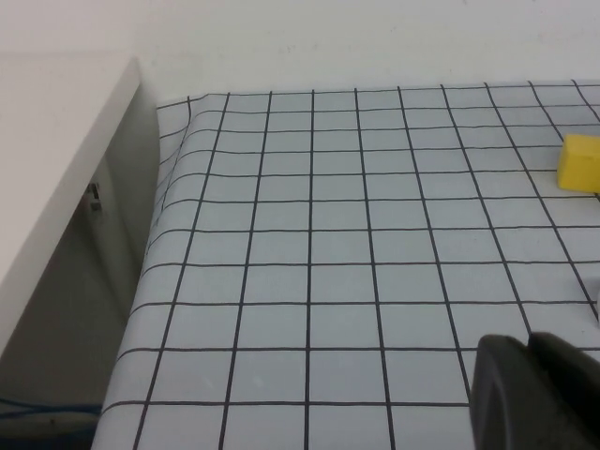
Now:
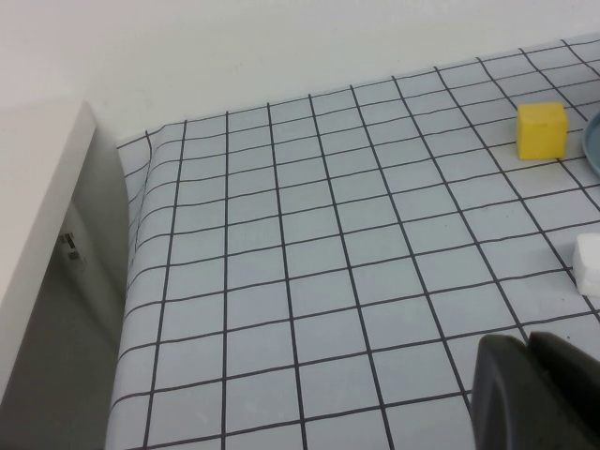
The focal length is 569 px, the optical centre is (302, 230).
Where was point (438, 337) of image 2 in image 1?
[453, 346]
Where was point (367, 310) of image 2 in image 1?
[385, 308]
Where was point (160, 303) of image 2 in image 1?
[181, 265]
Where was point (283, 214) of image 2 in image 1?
[314, 200]
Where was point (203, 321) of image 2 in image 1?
[221, 290]
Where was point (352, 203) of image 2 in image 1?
[384, 202]
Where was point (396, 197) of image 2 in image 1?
[429, 203]
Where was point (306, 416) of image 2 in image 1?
[311, 400]
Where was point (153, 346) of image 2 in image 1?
[168, 305]
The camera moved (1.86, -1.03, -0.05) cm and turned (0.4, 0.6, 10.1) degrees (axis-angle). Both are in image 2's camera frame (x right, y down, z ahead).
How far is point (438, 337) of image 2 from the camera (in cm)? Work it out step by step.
Match in image 1: (453, 346)
Lens distortion: small
With the camera's turn undone = (453, 346) rotated by (-0.4, -0.6, -10.1) degrees = (465, 322)
Disparity in x = 465 - 438 = 27 px
Pixels from centre = 465 - 302 = 163 px
Depth = (focal length × move right - pixels from centre × move ahead) / disparity = (569 × 1.86 - 163 × (-0.05)) / 27 = (1058.34 - (-8.15)) / 27 = 1066.49 / 27 = 39.5 cm
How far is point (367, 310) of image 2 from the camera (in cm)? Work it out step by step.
Match in image 1: (385, 308)
Lens distortion: small
With the camera's turn undone = (385, 308) rotated by (-0.4, -0.6, -10.1) degrees = (392, 297)
Disparity in x = 392 - 367 = 25 px
Pixels from centre = 392 - 302 = 90 px
Depth = (focal length × move right - pixels from centre × move ahead) / disparity = (569 × 1.86 - 90 × (-0.05)) / 25 = (1058.34 - (-4.5)) / 25 = 1062.84 / 25 = 42.5 cm
